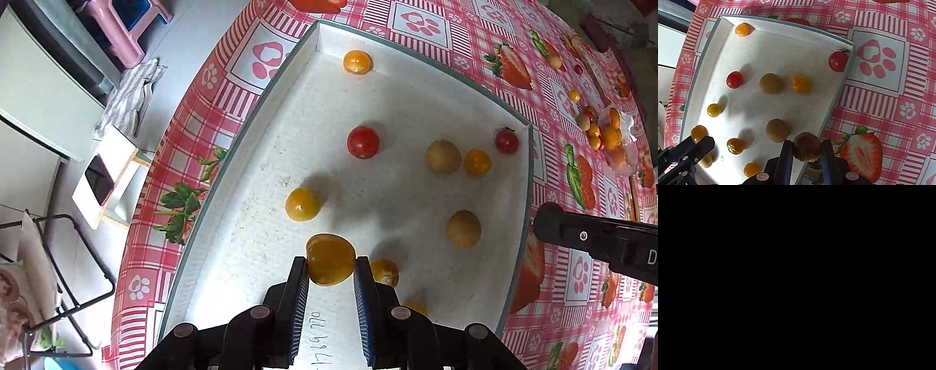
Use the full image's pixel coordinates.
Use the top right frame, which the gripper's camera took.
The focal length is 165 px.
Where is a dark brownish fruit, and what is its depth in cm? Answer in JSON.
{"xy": [806, 145], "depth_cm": 11.8}
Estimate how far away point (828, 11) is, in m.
0.187
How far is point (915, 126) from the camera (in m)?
0.151
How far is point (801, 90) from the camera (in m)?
0.176
